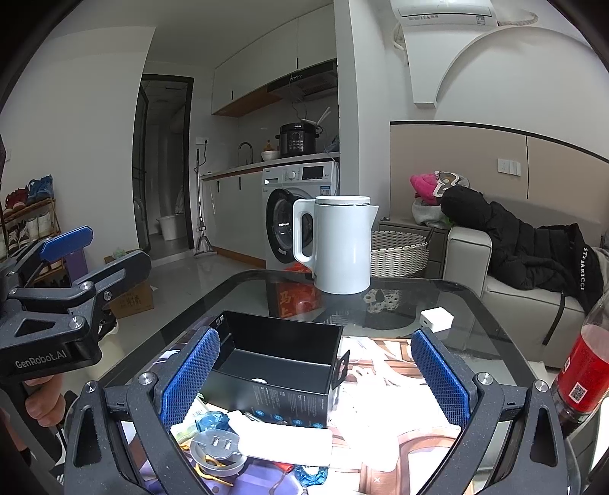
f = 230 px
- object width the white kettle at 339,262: 19.4 centimeters
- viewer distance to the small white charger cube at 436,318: 38.3 centimeters
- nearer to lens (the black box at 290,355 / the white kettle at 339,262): The black box
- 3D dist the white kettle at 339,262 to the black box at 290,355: 26.5 centimeters
